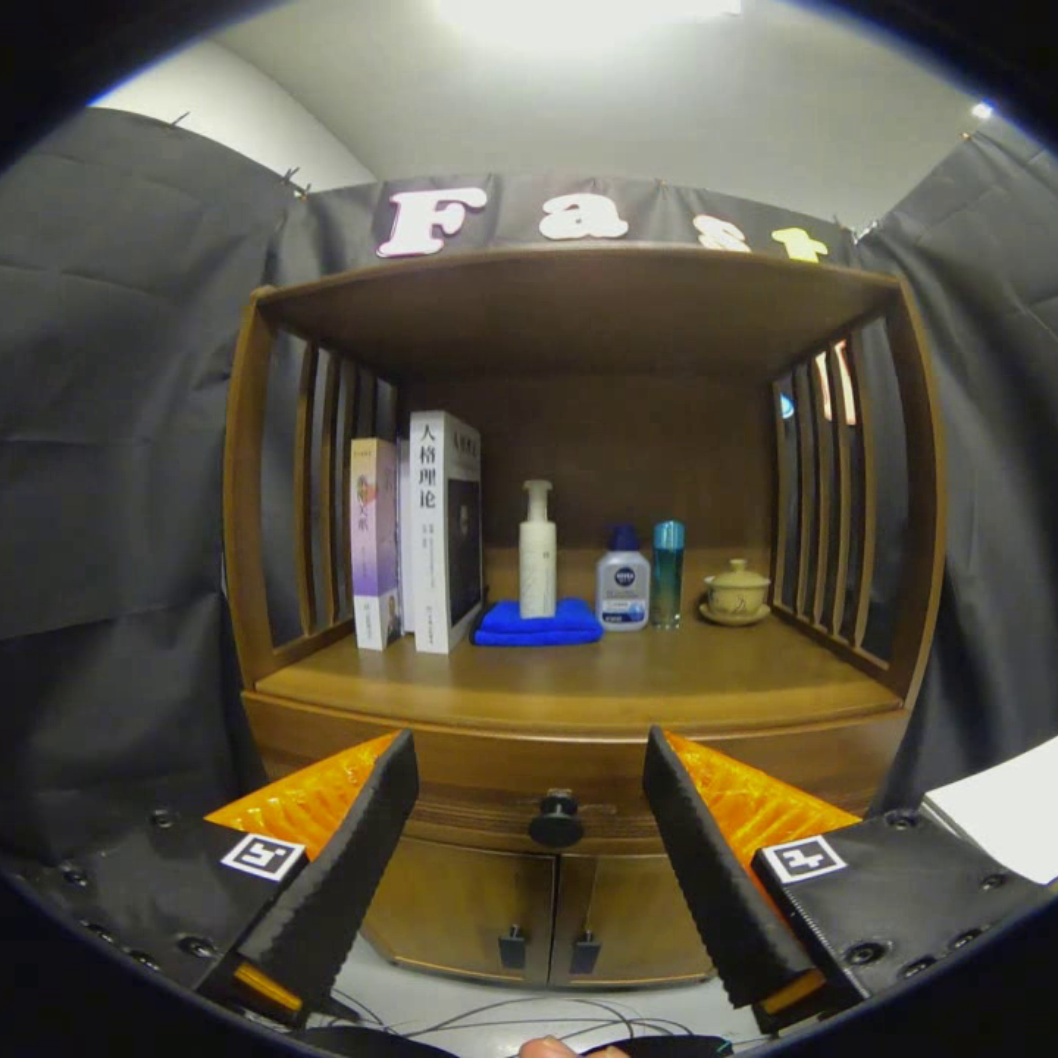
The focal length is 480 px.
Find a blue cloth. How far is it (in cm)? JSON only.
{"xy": [503, 629], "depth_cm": 52.3}
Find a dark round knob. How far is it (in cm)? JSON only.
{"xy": [554, 828], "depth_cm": 28.6}
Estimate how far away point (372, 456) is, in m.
0.455
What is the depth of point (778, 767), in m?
0.292
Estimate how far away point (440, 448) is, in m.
0.467
